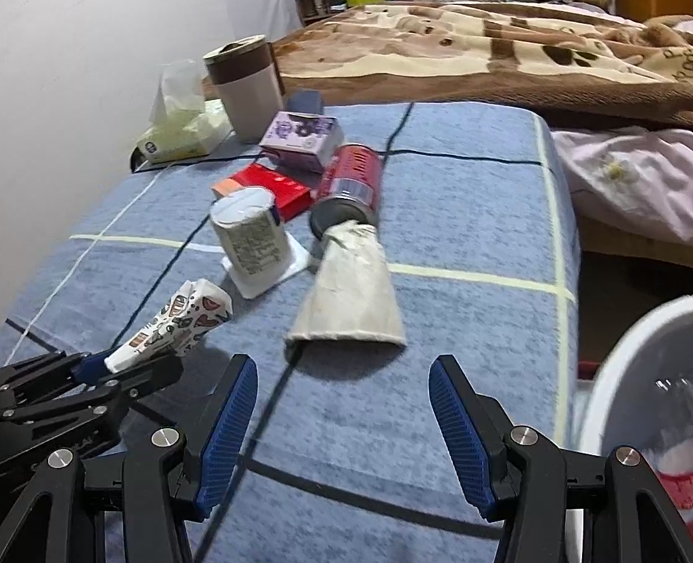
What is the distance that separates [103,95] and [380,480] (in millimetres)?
1568

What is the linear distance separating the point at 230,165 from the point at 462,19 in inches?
38.79

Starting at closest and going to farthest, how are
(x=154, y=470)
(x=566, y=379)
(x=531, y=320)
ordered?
1. (x=154, y=470)
2. (x=566, y=379)
3. (x=531, y=320)

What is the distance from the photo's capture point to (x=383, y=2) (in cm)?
142.1

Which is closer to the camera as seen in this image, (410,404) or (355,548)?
(355,548)

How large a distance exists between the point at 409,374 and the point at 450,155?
0.235m

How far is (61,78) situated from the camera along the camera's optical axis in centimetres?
91.2

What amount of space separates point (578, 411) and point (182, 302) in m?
0.231

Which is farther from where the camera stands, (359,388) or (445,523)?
(359,388)

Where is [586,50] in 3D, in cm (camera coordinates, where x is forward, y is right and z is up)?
(63.9, 58.5, 55.0)

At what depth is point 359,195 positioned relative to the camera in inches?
10.14

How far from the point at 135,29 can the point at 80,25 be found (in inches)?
10.70

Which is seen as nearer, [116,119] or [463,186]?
[463,186]

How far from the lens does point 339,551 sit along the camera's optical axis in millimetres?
146

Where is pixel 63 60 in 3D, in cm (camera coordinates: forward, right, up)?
(89.3, -102.6, 79.8)

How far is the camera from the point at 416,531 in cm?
14.6

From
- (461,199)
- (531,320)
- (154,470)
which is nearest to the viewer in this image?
(154,470)

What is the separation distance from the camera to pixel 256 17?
1.734m

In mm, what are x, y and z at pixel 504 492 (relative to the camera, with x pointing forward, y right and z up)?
(61, 32, -42)

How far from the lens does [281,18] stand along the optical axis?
1.924 meters

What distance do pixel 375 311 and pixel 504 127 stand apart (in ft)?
0.954

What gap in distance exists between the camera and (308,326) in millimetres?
217

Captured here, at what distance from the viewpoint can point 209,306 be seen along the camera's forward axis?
0.658ft
